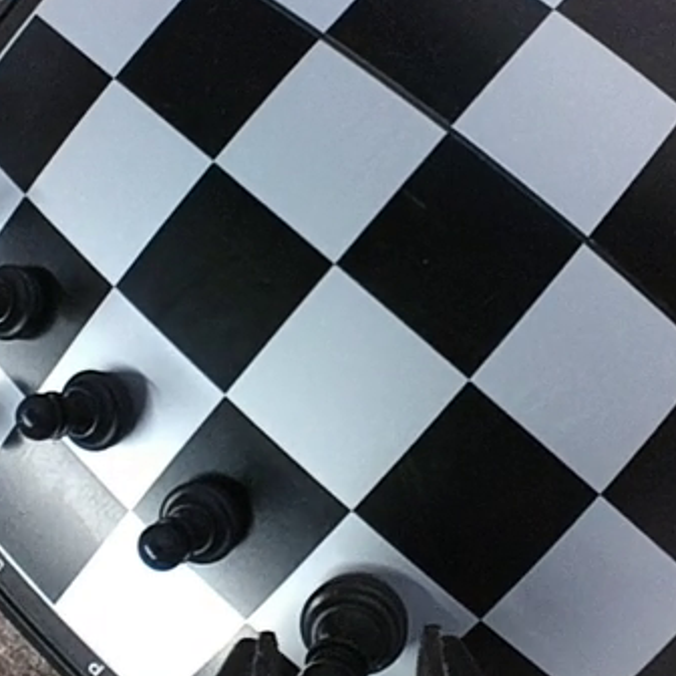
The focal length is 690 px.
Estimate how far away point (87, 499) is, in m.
0.131
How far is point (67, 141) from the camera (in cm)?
13.5
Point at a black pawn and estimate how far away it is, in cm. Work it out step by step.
Location: (206, 516)
Edge pixels: (187, 482), (200, 562)
Size in the image = √((200 − 187)² + (562 − 482)²) = 81 px
Actual size ≈ 1.5 cm
Distance from the camera = focal length × actual size / size in the image = 690 × 1.5 / 81 = 12.8 cm
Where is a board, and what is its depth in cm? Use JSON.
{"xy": [481, 206], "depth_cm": 12.0}
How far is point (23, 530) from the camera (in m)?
0.133
